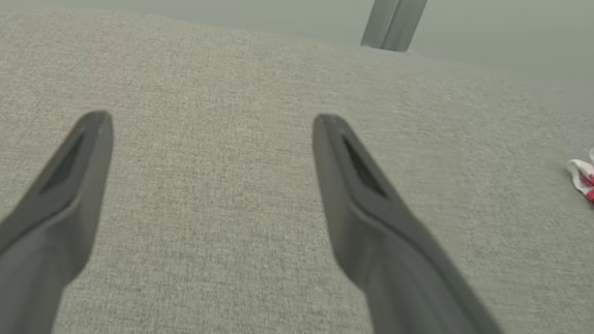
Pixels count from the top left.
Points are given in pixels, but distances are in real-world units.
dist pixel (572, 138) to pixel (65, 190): 402 millimeters
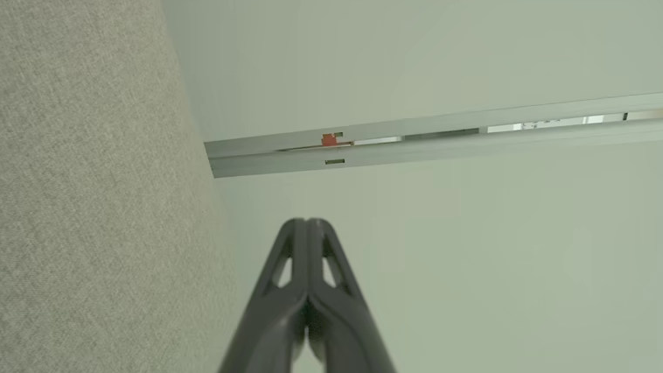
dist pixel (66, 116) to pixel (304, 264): 188 millimeters
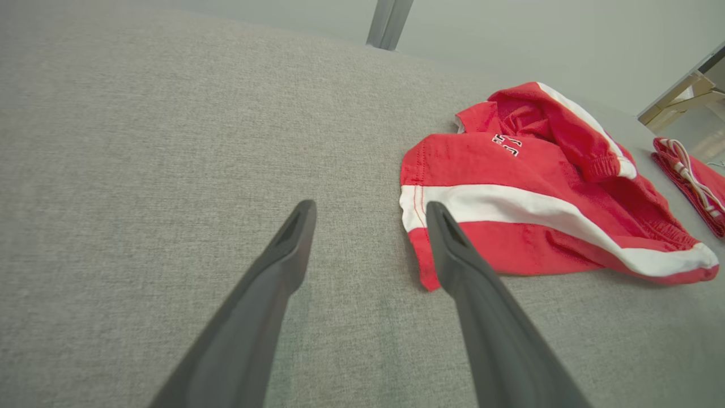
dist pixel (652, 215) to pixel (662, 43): 868 millimeters
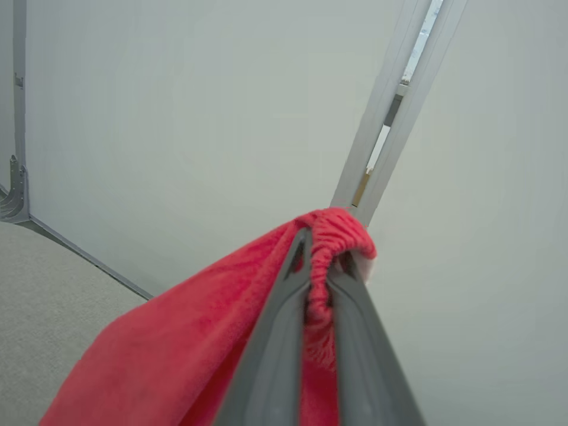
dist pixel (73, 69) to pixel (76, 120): 121 millimeters
